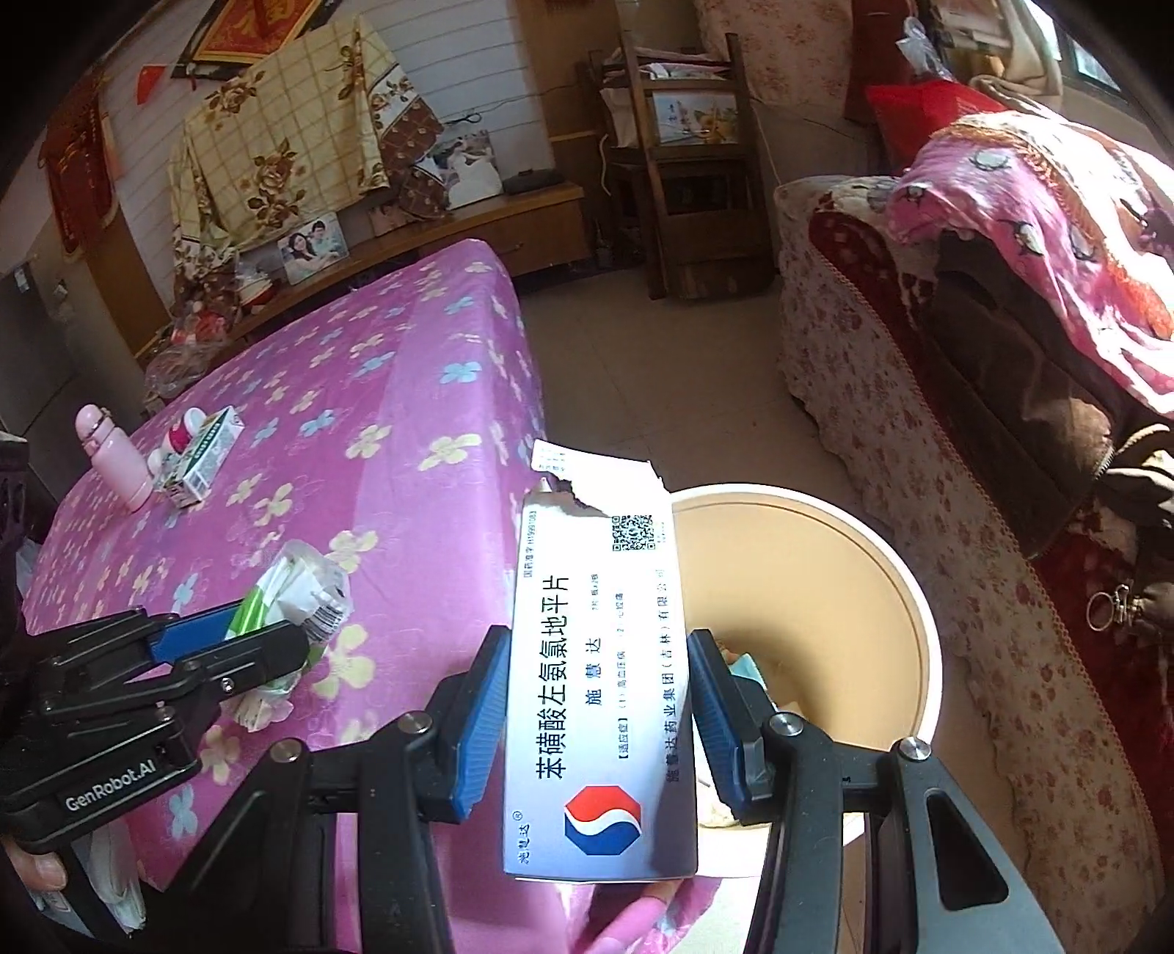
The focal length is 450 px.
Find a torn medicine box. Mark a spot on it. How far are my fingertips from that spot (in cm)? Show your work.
Where the fingertips would meet: at (598, 641), depth ~ 12.9 cm
Torn medicine box: at (601, 793), depth ~ 8.9 cm
Ahead = object depth - fingertip depth = 8.9 - 12.9 = -4.0 cm
Right of the fingertips ~ 0.0 cm
Down from the fingertips ~ 2.6 cm
Total distance = sqrt(ahead**2 + right**2 + down**2) = sqrt((-4.0)**2 + 0.0**2 + 2.6**2) = 4.8 cm
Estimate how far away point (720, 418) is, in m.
0.915
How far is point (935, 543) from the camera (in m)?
0.485
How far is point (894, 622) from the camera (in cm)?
25.5
